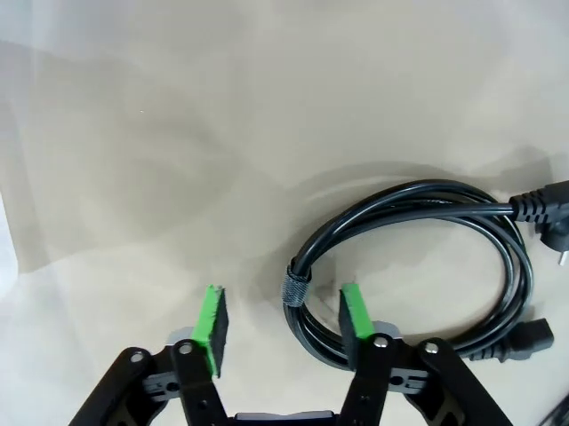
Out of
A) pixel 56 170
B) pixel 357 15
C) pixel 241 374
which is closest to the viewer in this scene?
pixel 357 15

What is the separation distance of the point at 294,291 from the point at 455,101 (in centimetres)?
11.5

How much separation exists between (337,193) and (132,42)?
0.387ft

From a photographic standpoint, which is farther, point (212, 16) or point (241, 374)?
point (241, 374)

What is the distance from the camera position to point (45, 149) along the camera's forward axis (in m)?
0.135

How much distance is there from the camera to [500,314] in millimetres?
162

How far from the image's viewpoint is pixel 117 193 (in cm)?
14.3

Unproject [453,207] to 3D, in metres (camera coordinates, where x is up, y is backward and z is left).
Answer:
(0.005, -0.135, -0.078)

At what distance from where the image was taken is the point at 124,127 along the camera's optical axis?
133 mm

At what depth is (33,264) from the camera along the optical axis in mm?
157

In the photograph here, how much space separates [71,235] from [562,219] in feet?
0.851

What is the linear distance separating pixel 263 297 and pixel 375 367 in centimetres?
8.1

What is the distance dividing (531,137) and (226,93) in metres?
0.156

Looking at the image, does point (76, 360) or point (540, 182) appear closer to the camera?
point (540, 182)

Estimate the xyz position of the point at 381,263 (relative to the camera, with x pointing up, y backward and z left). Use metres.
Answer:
(-0.022, -0.154, -0.048)

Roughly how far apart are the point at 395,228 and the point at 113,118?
5.65 inches

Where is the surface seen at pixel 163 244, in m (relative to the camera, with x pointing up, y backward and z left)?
(-0.013, -0.151, 0.059)

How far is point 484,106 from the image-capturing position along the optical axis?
0.420 ft

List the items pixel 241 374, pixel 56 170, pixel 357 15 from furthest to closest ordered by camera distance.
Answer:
pixel 241 374
pixel 56 170
pixel 357 15

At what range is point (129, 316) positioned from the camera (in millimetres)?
166

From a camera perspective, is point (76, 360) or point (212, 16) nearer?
point (212, 16)

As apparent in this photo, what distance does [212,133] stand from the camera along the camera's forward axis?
5.29 inches

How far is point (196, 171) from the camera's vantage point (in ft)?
0.458
